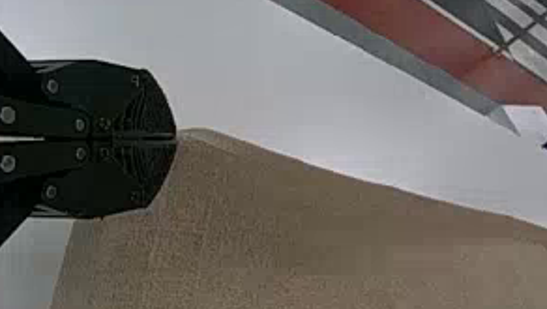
<question>distance camera point (403, 14)
No need to be exact.</question>
<answer>Around 2698mm.</answer>
<question>How far from the camera would you say point (266, 272) is? No need to be exact.</question>
<answer>Looks like 265mm.</answer>
<question>Is point (482, 107) farther from the camera than point (516, 156), or is it the other way around?</question>
<answer>I'd go with point (482, 107).</answer>
<question>Point (544, 27) vs point (293, 163): is the first one nearer the camera? Yes or no?</question>
<answer>no</answer>
<question>From where this photo was taken, how far away is point (544, 285)? No need to be exact.</question>
<answer>Point (544, 285) sits about 408mm away.</answer>
<question>Give the 3D distance separating point (516, 156) and point (403, 14). No need to be exact.</question>
<answer>2410mm or so.</answer>
<question>Straight-line distance, point (293, 163) to point (266, 272)? No need to be exact.</question>
<answer>Approximately 87mm.</answer>
